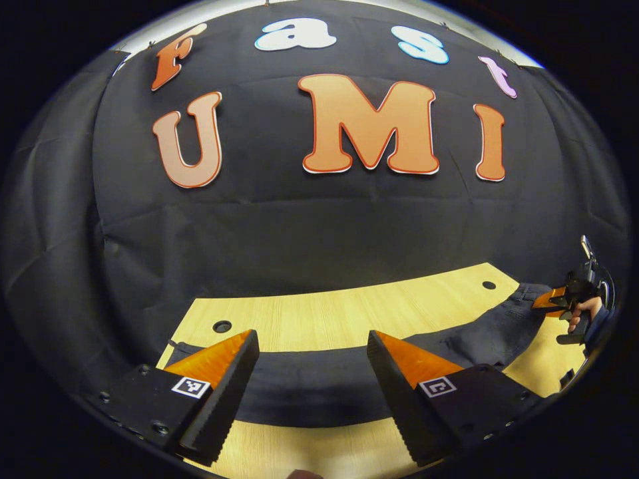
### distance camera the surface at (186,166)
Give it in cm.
The camera is 47.8 centimetres from the surface at (186,166).

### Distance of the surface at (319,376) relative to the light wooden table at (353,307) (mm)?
My estimate is 283 millimetres.

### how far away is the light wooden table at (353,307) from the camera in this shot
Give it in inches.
I'd estimate 23.5 inches.

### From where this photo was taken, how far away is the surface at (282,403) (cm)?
Its depth is about 27.7 centimetres.

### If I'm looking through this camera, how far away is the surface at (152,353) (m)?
0.514 metres, roughly.

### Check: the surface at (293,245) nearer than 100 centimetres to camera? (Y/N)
Y

